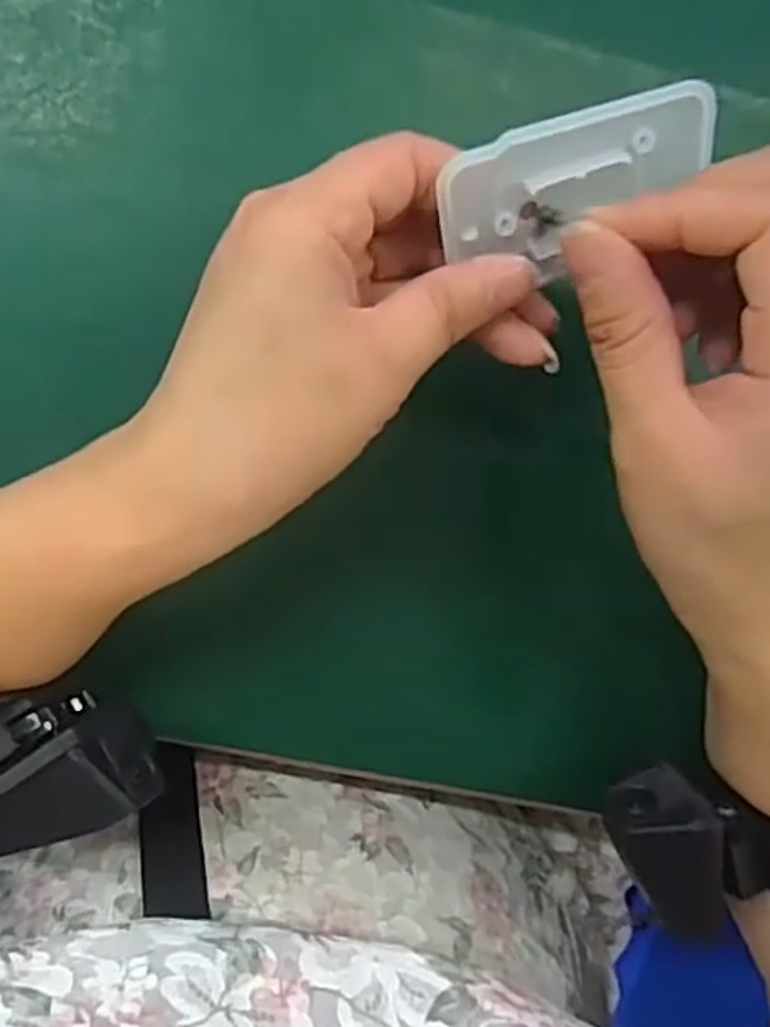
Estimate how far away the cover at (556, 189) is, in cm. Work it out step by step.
Opposite edges: (439, 228), (713, 150)
Actual size ≈ 7.1 cm
Apparent size = √((713 - 439)² + (228 - 150)²) = 285 px
Focal length ≈ 920 px
Depth = focal length × actual size / apparent size = 920 × 7.1 / 285 = 22.9 cm
